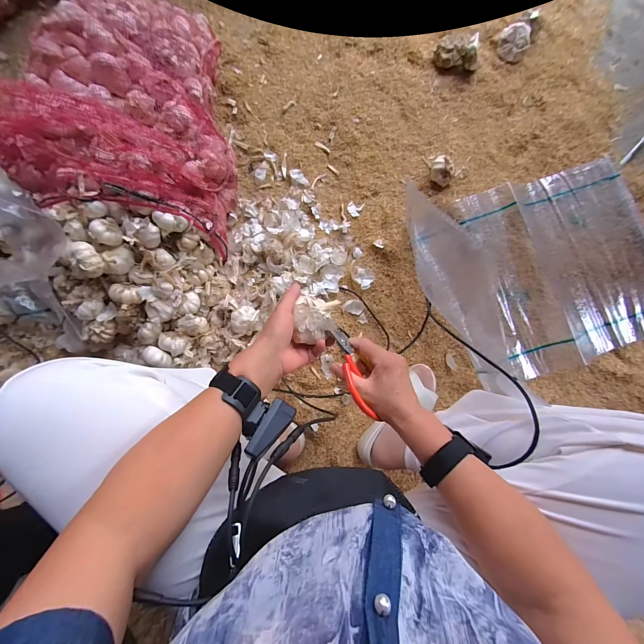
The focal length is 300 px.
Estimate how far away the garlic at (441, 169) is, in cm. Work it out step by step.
Opposite edges: (441, 154), (441, 188)
Real span ≈ 8.0 cm
Apparent span = 188 - 154 = 34 px
Depth = focal length * real span / apparent span = 300 * 8.0 / 34 = 70.6 cm
